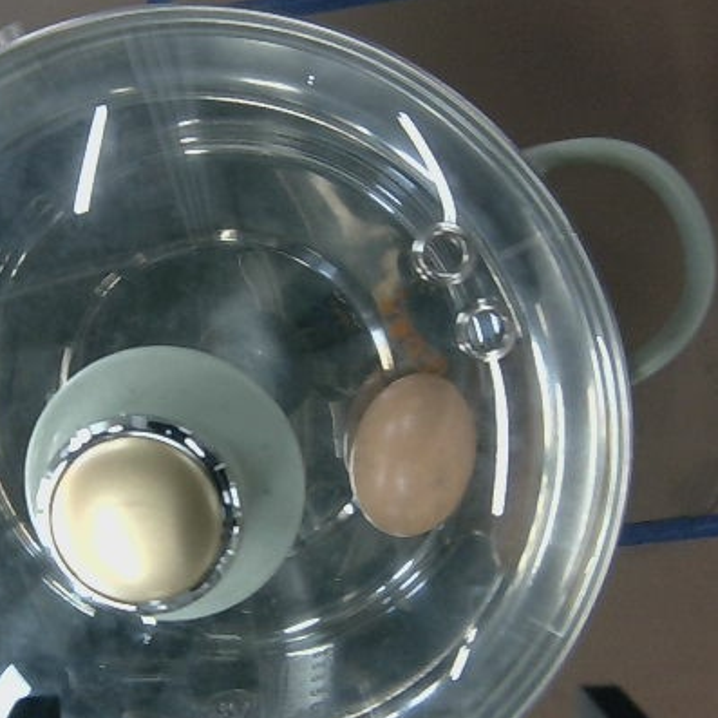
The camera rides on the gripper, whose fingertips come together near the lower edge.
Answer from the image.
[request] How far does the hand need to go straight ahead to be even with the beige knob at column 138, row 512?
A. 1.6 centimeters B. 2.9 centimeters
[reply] A.
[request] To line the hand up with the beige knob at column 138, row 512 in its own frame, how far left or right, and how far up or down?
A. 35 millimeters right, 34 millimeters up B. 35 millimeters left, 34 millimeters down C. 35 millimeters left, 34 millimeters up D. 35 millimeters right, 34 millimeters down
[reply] C.
